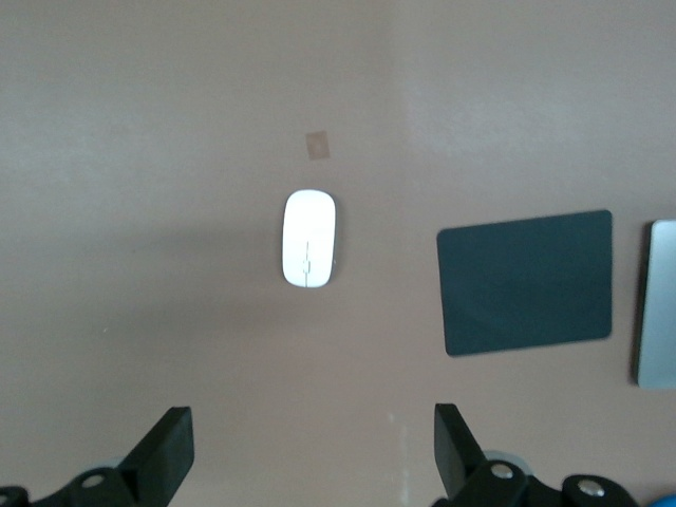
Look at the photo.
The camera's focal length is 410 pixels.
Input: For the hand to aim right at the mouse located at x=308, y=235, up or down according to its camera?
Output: Up.
